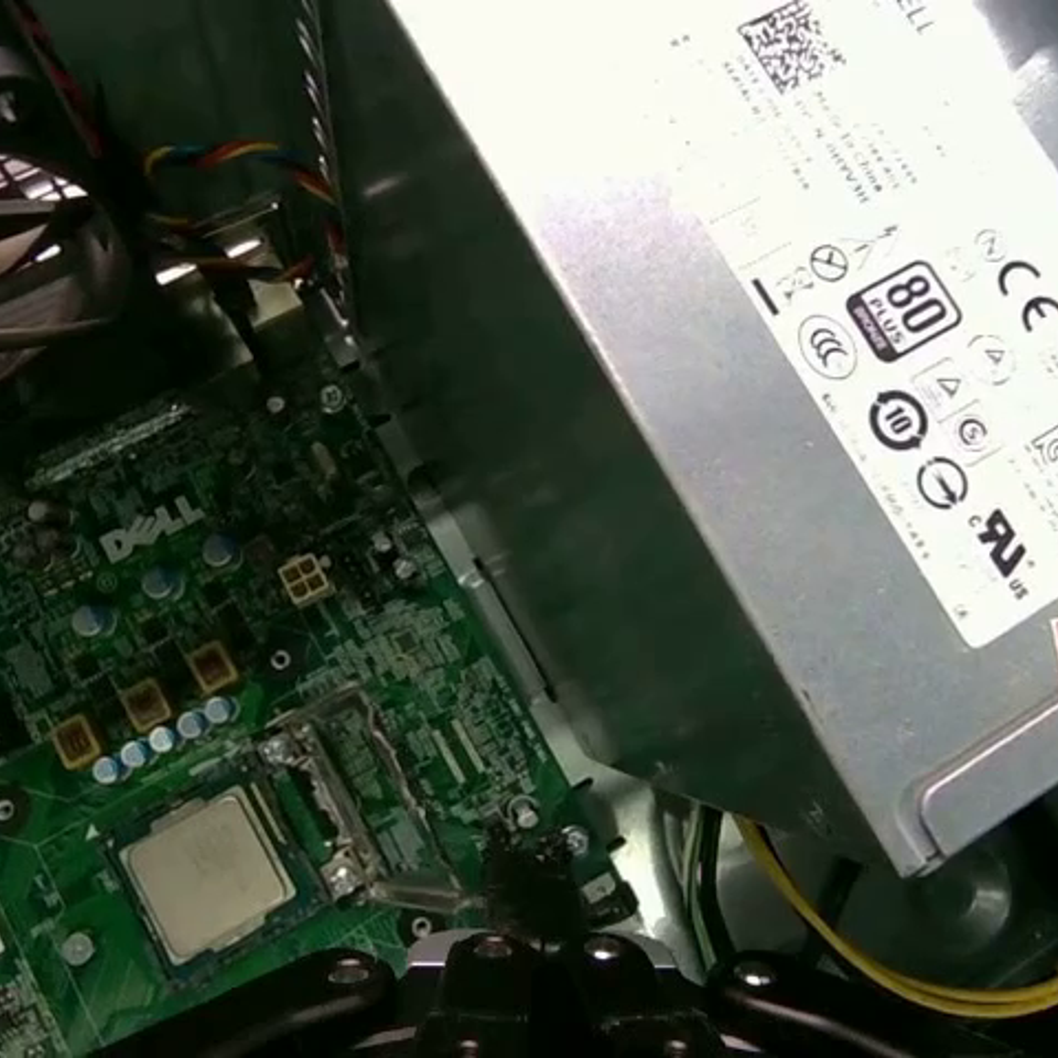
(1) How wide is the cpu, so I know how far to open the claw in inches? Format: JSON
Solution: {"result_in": 1.3}
